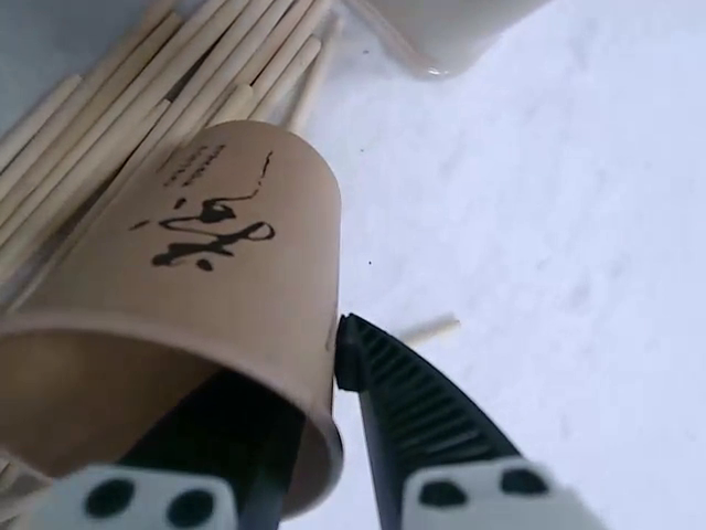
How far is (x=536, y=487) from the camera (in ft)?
0.250

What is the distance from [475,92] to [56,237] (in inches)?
6.07

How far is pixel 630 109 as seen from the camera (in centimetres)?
19.7

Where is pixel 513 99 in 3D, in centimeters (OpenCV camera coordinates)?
(5.6, -6.2, 18.8)

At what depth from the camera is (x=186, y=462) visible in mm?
83

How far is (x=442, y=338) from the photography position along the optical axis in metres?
0.196

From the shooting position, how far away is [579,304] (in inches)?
8.06

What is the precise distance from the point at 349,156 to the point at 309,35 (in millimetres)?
42

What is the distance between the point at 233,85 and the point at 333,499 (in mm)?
159

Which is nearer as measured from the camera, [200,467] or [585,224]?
[200,467]

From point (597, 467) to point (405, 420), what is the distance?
0.165 m

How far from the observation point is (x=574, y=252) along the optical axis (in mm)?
201

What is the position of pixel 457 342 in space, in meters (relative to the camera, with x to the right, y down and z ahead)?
(0.037, 0.031, 0.198)

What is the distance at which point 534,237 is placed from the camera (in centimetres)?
19.7

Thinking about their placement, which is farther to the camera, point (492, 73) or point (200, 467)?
point (492, 73)

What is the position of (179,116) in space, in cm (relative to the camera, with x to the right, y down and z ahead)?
(-6.1, -4.9, 16.6)

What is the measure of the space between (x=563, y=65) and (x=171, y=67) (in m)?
0.141

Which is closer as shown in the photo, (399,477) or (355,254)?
(399,477)

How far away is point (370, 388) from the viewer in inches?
4.12

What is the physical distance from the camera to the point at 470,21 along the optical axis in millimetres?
137

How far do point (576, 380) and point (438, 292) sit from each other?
73 mm
